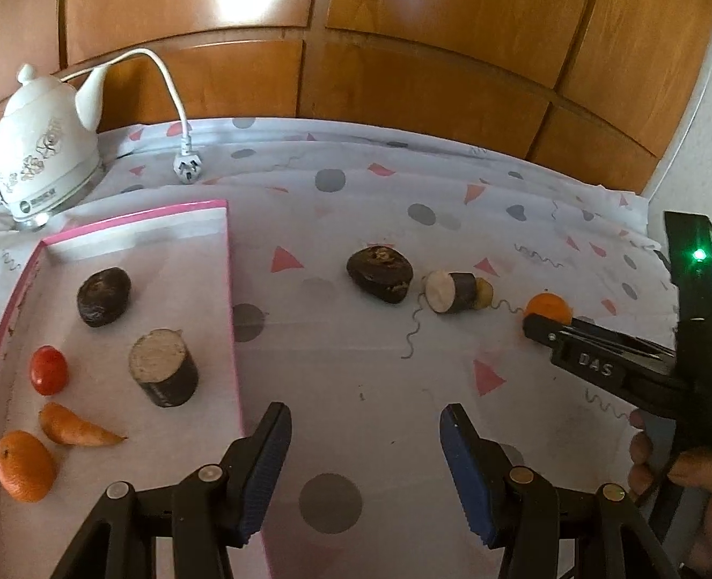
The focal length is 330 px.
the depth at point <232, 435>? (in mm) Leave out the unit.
146

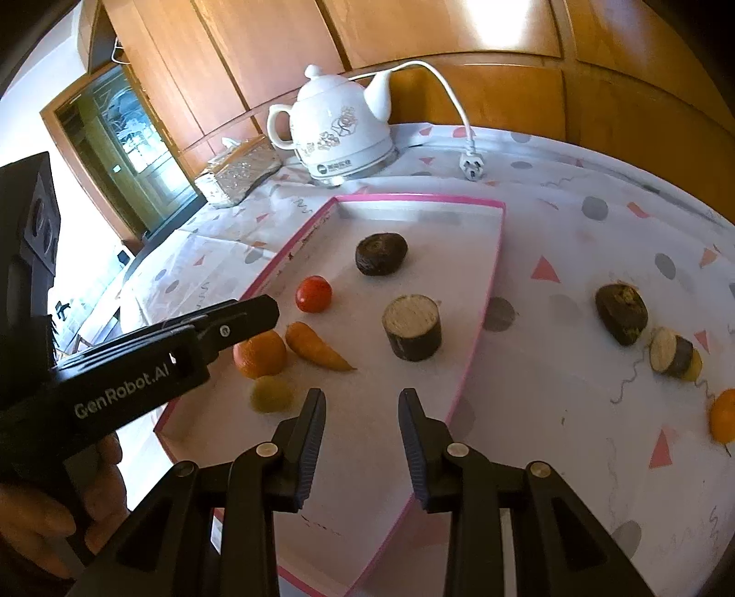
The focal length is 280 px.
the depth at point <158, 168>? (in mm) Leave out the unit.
2658

